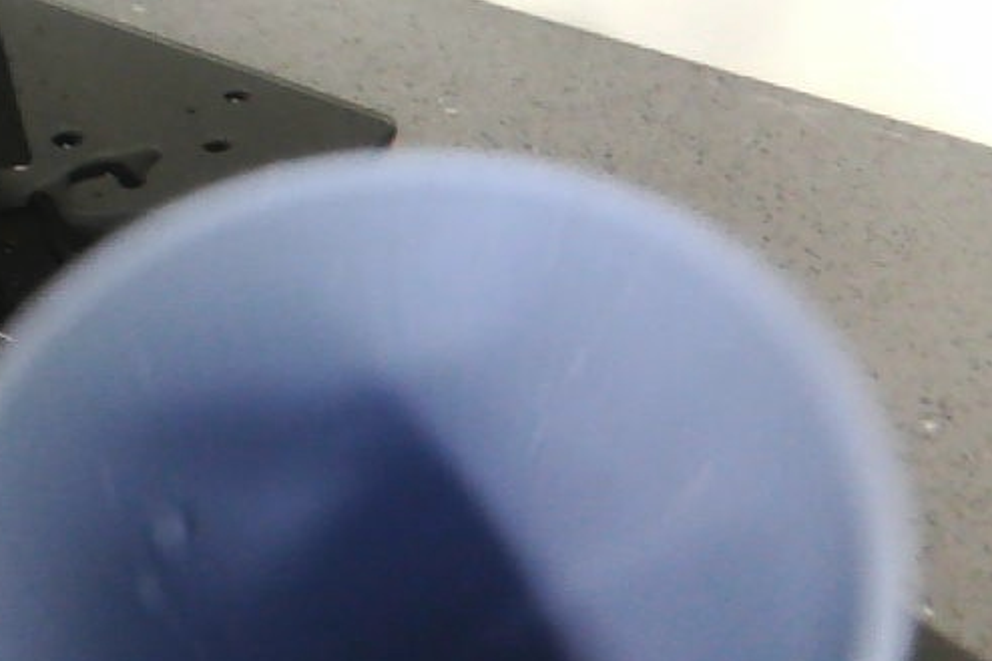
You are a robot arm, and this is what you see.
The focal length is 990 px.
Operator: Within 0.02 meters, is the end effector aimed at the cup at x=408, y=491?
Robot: yes
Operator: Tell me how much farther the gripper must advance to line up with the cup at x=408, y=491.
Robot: Roughly 1.0 centimeters.
